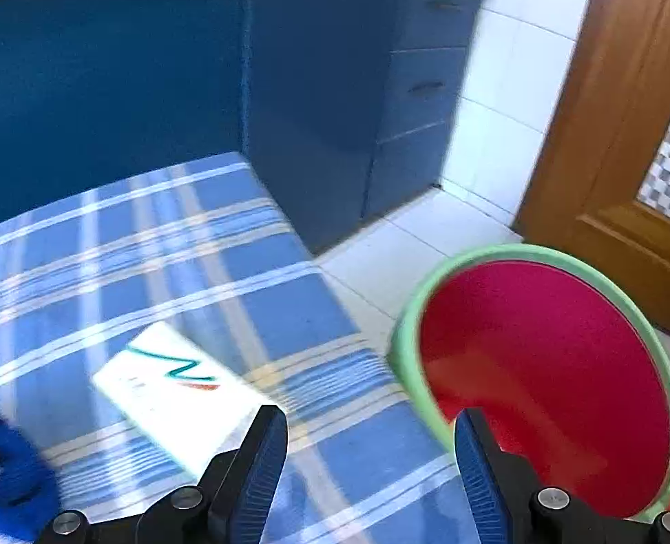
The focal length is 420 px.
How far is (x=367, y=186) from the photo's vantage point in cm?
109.4

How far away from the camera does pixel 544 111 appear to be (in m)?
1.040

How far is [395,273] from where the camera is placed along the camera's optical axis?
1096mm

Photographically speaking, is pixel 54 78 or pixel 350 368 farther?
pixel 54 78

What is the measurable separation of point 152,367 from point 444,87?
1142mm

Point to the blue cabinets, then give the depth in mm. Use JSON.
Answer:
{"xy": [108, 63], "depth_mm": 454}

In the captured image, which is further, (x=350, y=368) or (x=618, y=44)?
(x=618, y=44)

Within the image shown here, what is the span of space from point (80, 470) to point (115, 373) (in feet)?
0.177

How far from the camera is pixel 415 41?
894 millimetres

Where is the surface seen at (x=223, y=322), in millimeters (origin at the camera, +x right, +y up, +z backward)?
(-65, -29, -241)

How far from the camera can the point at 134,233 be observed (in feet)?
0.978

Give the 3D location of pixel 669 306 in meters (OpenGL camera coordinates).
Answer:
(0.939, -0.080, -0.923)

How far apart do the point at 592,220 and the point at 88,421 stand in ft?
3.800

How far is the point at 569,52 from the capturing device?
898 mm

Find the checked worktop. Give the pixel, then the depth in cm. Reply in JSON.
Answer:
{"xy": [122, 276], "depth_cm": 26.3}

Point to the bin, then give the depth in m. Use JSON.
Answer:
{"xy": [549, 373], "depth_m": 0.378}

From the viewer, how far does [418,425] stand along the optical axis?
0.658 ft

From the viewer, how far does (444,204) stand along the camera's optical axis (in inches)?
53.36

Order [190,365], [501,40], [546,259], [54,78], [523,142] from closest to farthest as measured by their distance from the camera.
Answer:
[190,365] < [546,259] < [54,78] < [501,40] < [523,142]

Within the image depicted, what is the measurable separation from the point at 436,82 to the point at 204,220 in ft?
3.127
